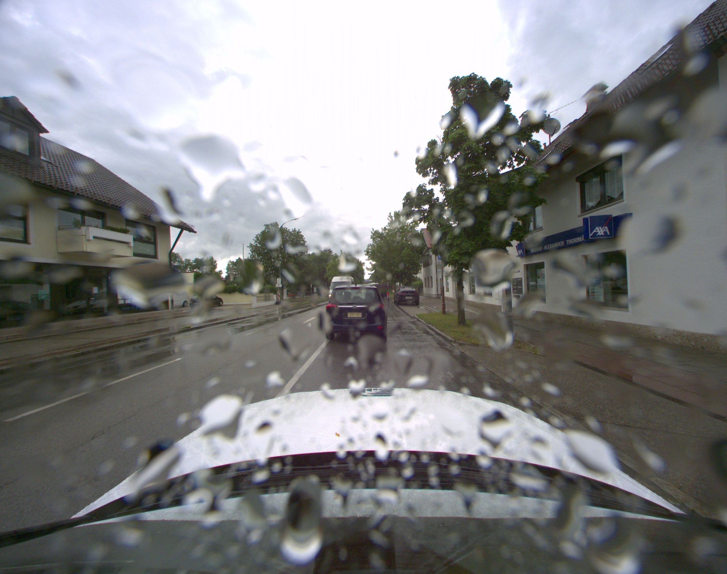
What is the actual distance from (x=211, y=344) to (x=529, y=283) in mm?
12761

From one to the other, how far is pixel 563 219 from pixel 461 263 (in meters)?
4.09

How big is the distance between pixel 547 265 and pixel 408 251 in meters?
22.9

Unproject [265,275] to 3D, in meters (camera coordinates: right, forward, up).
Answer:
(-13.54, 35.61, 1.33)

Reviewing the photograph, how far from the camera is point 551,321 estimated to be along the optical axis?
33.7 ft

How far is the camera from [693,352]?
17.9 ft

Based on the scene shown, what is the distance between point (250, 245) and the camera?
37702 millimetres

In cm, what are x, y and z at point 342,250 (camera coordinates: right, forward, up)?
(-602, 6237, 776)

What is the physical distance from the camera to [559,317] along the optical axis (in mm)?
9917

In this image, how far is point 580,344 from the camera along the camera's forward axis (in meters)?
6.48

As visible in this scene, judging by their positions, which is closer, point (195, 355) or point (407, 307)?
point (195, 355)

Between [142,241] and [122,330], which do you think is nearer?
[122,330]

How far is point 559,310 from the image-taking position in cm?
997

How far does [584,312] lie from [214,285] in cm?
3395

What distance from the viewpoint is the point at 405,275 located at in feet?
113

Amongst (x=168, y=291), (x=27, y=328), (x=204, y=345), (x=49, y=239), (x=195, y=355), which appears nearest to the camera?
(x=195, y=355)

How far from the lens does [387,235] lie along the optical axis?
35669mm

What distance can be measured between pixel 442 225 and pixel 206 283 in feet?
106

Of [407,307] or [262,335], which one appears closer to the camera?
[262,335]

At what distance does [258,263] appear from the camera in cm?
3627

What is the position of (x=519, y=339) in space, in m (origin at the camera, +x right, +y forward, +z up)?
(4.05, 7.31, -1.44)

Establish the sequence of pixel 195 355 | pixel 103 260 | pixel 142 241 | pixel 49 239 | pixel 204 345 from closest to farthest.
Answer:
pixel 195 355
pixel 204 345
pixel 49 239
pixel 103 260
pixel 142 241

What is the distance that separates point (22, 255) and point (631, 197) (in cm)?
2142
